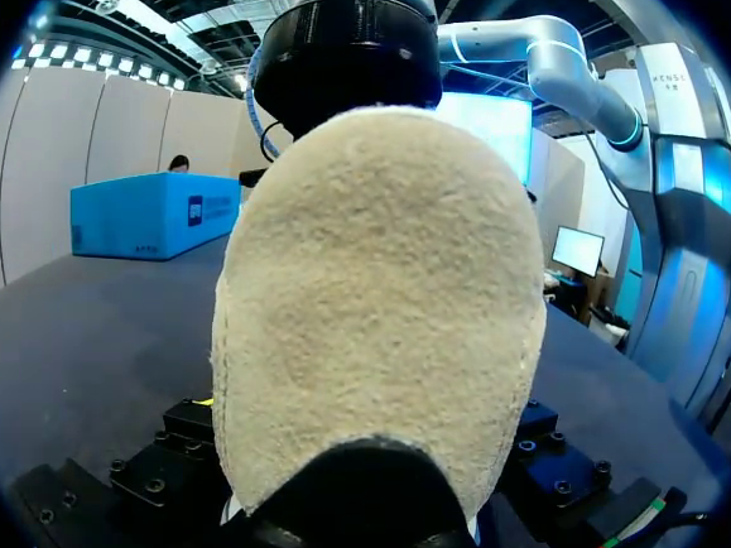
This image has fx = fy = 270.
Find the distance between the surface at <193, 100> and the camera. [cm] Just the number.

177.0

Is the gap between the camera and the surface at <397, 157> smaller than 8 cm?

yes

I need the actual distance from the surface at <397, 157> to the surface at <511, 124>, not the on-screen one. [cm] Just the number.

201.4

